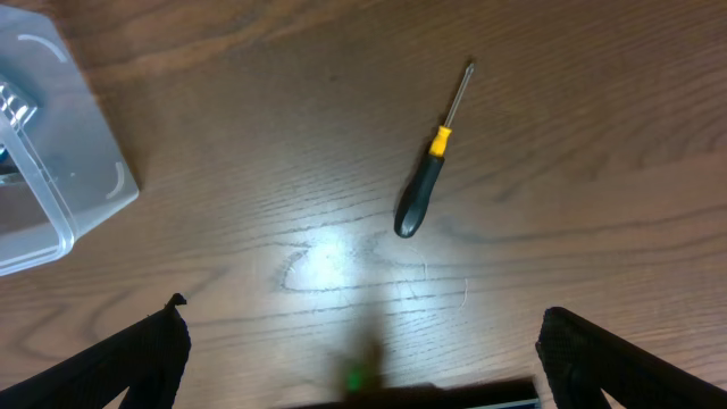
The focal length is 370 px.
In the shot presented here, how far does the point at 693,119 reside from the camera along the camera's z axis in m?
0.28

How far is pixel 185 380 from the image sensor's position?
0.42 metres

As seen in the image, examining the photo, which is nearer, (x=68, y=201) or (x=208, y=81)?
(x=68, y=201)

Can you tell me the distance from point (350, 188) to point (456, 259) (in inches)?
4.62

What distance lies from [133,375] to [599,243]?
356 mm

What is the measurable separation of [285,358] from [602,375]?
14.78 inches

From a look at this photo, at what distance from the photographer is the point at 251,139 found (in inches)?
12.39

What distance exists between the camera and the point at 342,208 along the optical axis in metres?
0.33

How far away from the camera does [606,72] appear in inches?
10.78

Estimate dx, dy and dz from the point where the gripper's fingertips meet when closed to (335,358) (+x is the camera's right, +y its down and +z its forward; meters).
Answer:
(-0.026, 0.131, 0.296)

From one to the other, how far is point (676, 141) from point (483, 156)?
5.84 inches

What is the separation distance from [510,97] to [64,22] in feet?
1.18

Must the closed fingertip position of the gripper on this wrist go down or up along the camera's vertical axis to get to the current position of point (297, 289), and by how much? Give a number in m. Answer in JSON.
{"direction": "down", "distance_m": 0.050}

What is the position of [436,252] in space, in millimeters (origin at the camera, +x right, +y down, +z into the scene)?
(70, 46, 337)

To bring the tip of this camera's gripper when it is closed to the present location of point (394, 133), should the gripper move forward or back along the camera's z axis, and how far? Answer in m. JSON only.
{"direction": "forward", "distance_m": 0.208}

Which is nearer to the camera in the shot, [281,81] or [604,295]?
[281,81]

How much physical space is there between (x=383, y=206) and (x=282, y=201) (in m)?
0.09

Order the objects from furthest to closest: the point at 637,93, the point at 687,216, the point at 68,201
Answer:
the point at 687,216, the point at 637,93, the point at 68,201

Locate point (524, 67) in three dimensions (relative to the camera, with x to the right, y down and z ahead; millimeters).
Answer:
(124, -102, 278)

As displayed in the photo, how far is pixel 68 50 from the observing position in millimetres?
301

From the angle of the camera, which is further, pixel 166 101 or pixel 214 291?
pixel 214 291

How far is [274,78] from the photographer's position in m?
0.30

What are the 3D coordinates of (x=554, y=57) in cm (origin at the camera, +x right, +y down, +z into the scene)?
(14.6, -10.9, 27.3)

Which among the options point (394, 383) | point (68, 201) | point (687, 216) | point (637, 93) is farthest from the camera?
point (394, 383)

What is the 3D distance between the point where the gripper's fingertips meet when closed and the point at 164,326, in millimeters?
47

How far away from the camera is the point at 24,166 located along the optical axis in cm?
23.2

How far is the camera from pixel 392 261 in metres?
0.34
